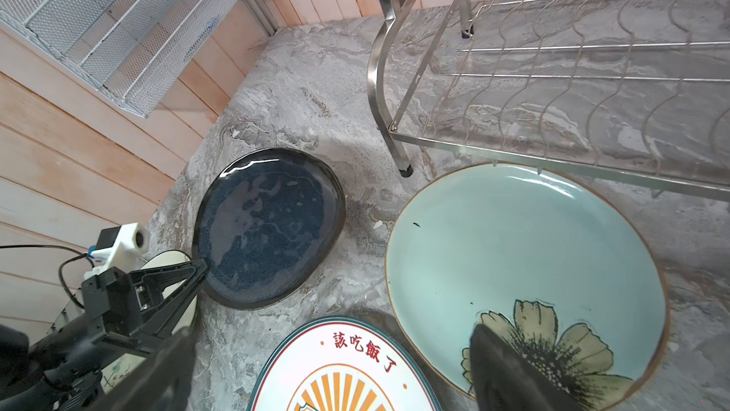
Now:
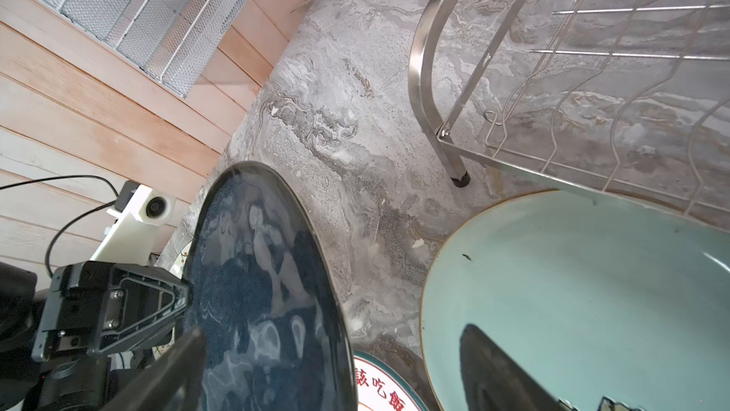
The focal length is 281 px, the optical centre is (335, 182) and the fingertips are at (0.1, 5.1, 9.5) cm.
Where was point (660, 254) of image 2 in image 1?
[538, 199]
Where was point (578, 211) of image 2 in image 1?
[488, 179]
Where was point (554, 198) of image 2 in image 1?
[472, 172]
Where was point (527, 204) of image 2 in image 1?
[455, 177]
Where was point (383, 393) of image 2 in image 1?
[360, 347]
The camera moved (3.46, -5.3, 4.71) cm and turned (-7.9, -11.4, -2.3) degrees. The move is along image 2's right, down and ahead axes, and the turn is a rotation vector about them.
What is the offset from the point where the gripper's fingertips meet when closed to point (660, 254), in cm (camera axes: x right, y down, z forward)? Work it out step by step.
In image 1: (538, 199)
Lens distortion: small
Without the rotation = (538, 199) rotated by (7.9, 11.4, 2.3) degrees = (638, 171)
Disparity in y = 171 − 254 = -83 px
Pixels from centre = 171 − 182 = -11 px
Depth = (focal length × move down − pixels from centre × move ahead) ÷ disparity = (281 × (-5.3) − (-11) × 4.71) ÷ (-83) = (-1489.3 − (-51.81)) ÷ (-83) = -1437.49 ÷ (-83) = 17.3 cm
Right of the camera ≈ 20.1 cm
Down from the camera ≈ 4.1 cm
From the fingertips = (right, down, depth) − fingertips = (20.1, 4.1, 17.3) − (0.1, 5.1, 9.5) = (20.0, -1.0, 7.8) cm
Is that point where the fingertips would close? no
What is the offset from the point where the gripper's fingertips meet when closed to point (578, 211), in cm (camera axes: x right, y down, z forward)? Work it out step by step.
In image 1: (488, 179)
Lens distortion: small
Without the rotation = (488, 179) rotated by (7.9, 11.4, 2.3) degrees = (574, 145)
Disparity in y = 145 − 211 = -66 px
Pixels from centre = 145 − 182 = -37 px
Depth = (focal length × move down − pixels from centre × move ahead) ÷ disparity = (281 × (-5.3) − (-37) × 4.71) ÷ (-66) = (-1489.3 − (-174.27)) ÷ (-66) = -1315.03 ÷ (-66) = 19.9 cm
Right of the camera ≈ 17.3 cm
Down from the camera ≈ 1.9 cm
From the fingertips = (right, down, depth) − fingertips = (17.3, 1.9, 19.9) − (0.1, 5.1, 9.5) = (17.2, -3.2, 10.4) cm
Is that point where the fingertips would close? no
